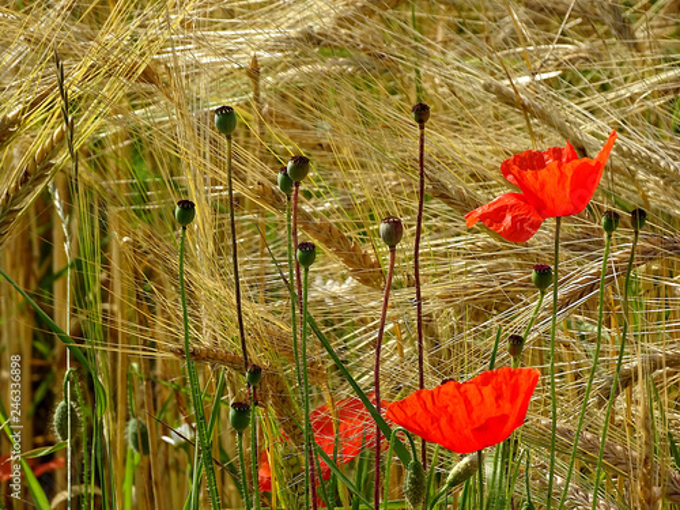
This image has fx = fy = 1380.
Quick one: depth of the green seed pod @ (64, 420)? Roughly is fine. -> 616 mm.
Straight-line distance, the red poppy flower @ (541, 189) to the green seed pod @ (64, 420)? Roughly is fine. -> 239 mm.
Camera distance of the red poppy flower @ (541, 189)? Roughly is fine. -> 534 mm.
Give the depth of point (264, 265) relative to the camera. Roughly is fine. -> 794 mm.
Please estimate how far point (673, 357) lies from point (276, 342). Roughly is fine. -> 194 mm.
I want to know how far point (673, 357) is from the camera. Roughly is fine. -> 670 mm.
In this photo, does point (459, 305) lie less than 1000 mm from the point the shot was taken from? Return a boolean. -> True
